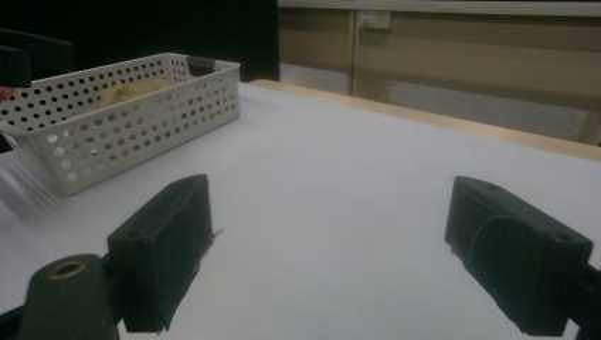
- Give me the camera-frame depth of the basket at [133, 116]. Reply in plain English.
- Along the camera's viewing axis, the basket at [133, 116] is 36.2 cm out.
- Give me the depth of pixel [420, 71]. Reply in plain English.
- Along the camera's viewing axis, pixel [420, 71] is 170.2 cm out.
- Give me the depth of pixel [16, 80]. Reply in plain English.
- Along the camera's viewing axis, pixel [16, 80] is 19.1 cm out.
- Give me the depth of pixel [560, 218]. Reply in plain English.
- Along the camera's viewing axis, pixel [560, 218] is 28.1 cm out.
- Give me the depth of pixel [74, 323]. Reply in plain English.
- Along the camera's viewing axis, pixel [74, 323] is 4.8 cm out.
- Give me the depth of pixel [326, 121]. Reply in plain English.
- Along the camera's viewing axis, pixel [326, 121] is 48.4 cm out.
